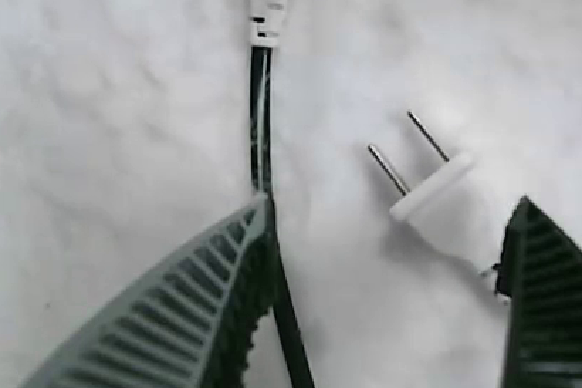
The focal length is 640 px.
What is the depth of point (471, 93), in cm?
15.1
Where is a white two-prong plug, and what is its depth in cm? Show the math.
Position in the image: (457, 211)
Edges: (418, 234), (471, 155)
Size in pixels = √((471 - 418)² + (234 - 155)²) = 95 px
Actual size ≈ 2.2 cm
Distance from the camera = focal length · actual size / size in pixels = 640 · 2.2 / 95 = 14.8 cm
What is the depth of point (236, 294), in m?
0.100
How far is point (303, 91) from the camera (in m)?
0.164
